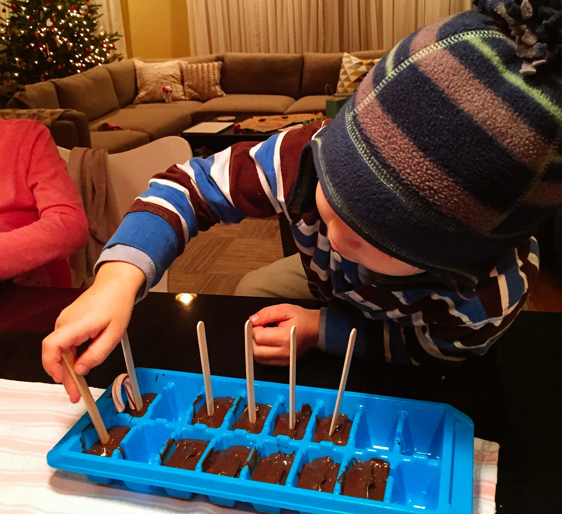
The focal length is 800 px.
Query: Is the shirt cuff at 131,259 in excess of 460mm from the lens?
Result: Yes.
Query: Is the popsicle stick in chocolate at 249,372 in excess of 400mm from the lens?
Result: Yes.
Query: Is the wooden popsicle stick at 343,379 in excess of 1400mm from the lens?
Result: No.
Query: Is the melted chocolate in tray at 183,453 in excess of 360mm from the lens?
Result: Yes.
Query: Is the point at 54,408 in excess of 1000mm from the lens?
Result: No.
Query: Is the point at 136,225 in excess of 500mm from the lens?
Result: Yes.
